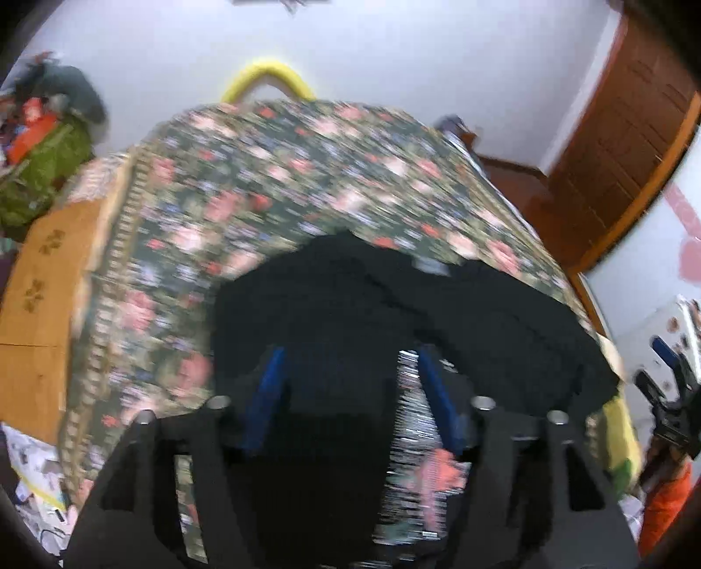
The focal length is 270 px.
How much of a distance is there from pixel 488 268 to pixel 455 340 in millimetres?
123

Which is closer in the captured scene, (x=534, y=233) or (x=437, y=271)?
(x=437, y=271)

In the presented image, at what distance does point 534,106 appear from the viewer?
4.077 feet

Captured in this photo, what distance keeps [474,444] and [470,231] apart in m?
0.316

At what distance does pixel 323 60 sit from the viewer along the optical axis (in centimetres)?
91.6

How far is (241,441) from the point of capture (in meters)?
0.058

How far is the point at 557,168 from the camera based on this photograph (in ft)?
5.215

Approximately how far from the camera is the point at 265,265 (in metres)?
0.245

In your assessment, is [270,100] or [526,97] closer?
[270,100]

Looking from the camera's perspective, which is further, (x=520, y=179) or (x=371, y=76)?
(x=520, y=179)

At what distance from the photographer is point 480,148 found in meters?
1.556

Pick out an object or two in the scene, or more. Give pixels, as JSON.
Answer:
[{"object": "cardboard box", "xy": [39, 306]}]

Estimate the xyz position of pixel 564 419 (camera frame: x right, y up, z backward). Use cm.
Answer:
(6.5, -4.2, -5.4)

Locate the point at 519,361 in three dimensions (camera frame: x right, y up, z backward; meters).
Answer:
(0.168, -0.079, -0.223)

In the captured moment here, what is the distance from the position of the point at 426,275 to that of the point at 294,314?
127 millimetres

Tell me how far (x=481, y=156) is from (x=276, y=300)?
194.4cm

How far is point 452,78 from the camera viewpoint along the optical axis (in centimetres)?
107.7

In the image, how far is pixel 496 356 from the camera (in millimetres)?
218
